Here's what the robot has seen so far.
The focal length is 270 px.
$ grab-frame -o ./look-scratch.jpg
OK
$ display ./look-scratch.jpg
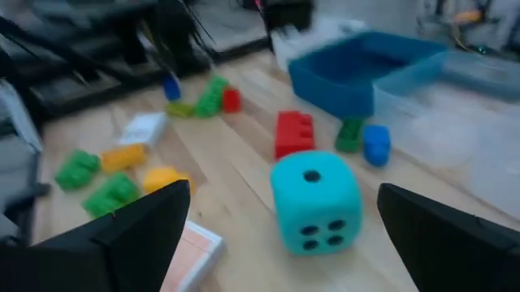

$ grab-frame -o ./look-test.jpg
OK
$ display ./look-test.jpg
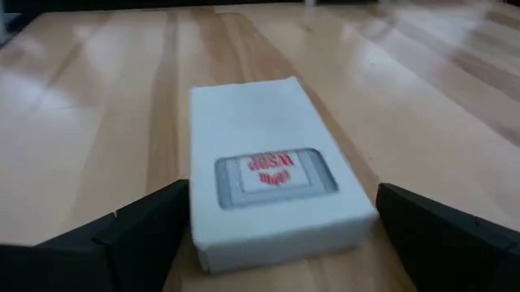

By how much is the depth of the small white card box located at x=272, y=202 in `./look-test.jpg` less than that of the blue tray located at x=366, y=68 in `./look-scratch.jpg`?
53.2 cm
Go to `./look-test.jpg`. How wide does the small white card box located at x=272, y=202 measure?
5.9 cm
